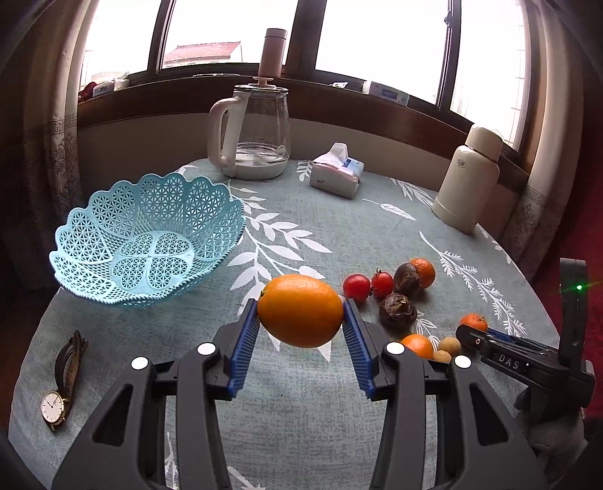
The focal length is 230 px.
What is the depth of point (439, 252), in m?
0.339
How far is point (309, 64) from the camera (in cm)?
59.4
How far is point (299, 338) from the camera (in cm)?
10.7
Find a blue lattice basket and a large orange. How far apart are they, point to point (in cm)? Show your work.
Blue lattice basket: at (143, 242), depth ~ 23.2 cm
Large orange: at (300, 308), depth ~ 10.4 cm
Gap in the image plane ~ 19.0 cm
Depth gap = 23.2 - 10.4 = 12.8 cm
Total distance = sqrt(gap in the image plane**2 + depth gap**2) = sqrt(19.0**2 + 12.8**2) = 22.9 cm
